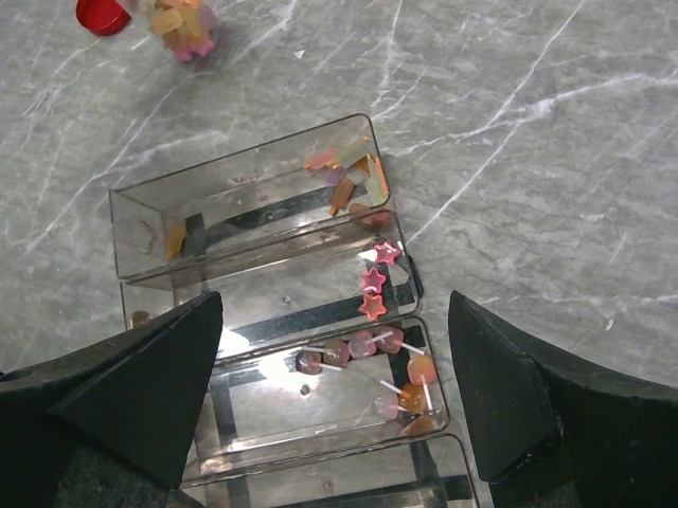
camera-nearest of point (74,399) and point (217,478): point (74,399)
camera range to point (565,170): 34.2 centimeters
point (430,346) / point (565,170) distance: 18.2 centimeters
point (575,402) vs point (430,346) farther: point (430,346)
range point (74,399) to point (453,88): 37.6 centimeters
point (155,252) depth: 38.7 centimeters
